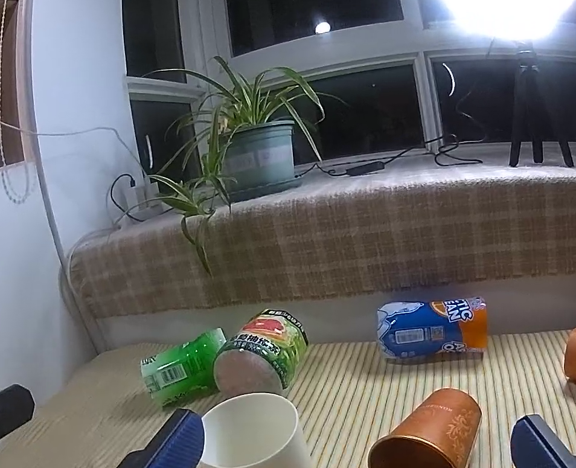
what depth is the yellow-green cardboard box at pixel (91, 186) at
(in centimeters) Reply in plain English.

I can't spot any yellow-green cardboard box.

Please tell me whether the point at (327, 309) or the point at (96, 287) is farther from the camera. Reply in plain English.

The point at (96, 287) sits farther back.

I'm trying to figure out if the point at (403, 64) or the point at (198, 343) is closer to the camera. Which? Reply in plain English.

That's the point at (198, 343).

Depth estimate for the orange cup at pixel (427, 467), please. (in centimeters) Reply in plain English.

Somewhere near 22.6 centimeters.

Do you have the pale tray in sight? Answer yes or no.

No.

